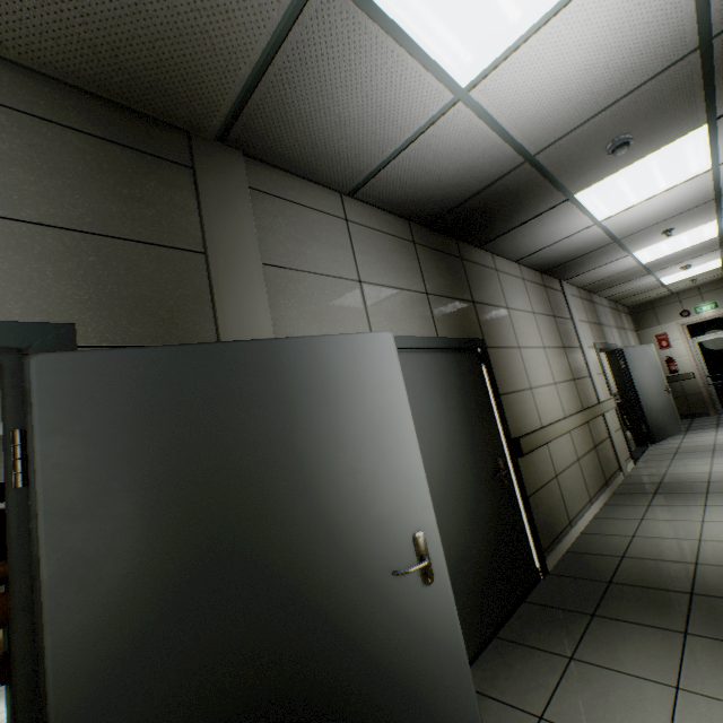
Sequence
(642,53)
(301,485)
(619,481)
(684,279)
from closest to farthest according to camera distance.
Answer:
(301,485)
(642,53)
(619,481)
(684,279)

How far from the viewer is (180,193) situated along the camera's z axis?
181 centimetres

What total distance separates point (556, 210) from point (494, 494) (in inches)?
112

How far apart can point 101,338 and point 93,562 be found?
2.60 ft

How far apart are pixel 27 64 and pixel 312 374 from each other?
170 centimetres

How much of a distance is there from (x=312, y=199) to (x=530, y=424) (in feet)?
10.2

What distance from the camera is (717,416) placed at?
9.05 metres

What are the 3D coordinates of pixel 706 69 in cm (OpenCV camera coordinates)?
(215, -182, 225)

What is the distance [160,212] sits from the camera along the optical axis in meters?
1.72

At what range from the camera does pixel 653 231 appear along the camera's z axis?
4773 mm

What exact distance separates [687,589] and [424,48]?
3831 millimetres

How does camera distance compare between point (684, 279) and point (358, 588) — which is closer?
point (358, 588)

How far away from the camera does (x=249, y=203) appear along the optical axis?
2049mm

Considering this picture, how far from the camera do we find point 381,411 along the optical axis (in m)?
1.74

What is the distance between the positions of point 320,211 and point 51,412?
1921 millimetres

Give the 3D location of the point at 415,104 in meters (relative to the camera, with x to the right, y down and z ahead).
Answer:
(0.30, -1.45, 2.04)

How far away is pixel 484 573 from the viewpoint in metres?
2.62

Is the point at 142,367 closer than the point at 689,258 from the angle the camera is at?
Yes

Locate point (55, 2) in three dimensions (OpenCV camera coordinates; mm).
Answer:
(-1095, -1285, 1295)

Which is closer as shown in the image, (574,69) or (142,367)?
(142,367)

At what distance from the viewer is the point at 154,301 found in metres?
1.59

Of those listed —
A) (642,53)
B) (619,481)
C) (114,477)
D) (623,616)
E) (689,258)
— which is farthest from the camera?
(689,258)

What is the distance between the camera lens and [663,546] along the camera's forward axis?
3258mm
